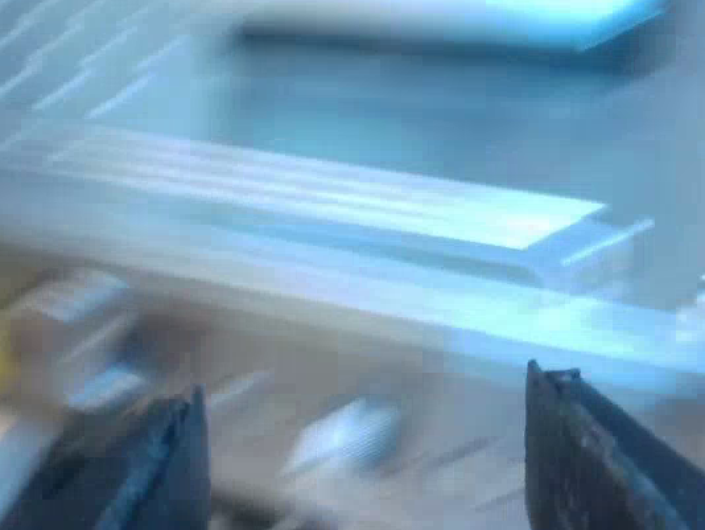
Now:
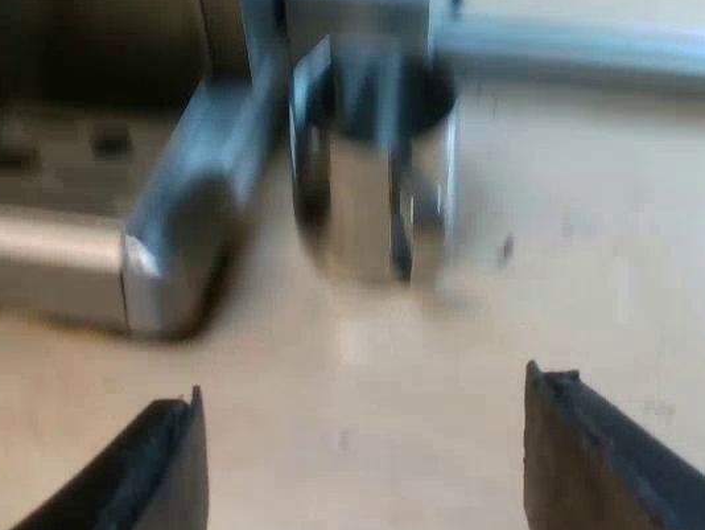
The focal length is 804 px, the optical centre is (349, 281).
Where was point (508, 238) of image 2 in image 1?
out of view
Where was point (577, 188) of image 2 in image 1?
out of view
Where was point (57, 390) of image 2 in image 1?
out of view
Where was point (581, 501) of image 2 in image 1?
on the gripper
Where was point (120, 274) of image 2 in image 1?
out of view
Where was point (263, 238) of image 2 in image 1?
out of view
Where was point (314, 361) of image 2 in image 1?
out of view
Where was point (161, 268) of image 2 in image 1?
out of view
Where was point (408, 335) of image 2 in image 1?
out of view
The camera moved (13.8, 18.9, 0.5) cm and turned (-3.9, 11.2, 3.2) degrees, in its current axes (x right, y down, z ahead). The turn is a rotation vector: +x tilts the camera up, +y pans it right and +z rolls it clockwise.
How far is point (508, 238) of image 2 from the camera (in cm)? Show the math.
In image 1: out of view, so can't triangulate
Depth: about 39.9 cm
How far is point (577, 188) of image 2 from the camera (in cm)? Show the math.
In image 1: out of view, so can't triangulate
Depth: about 42.1 cm
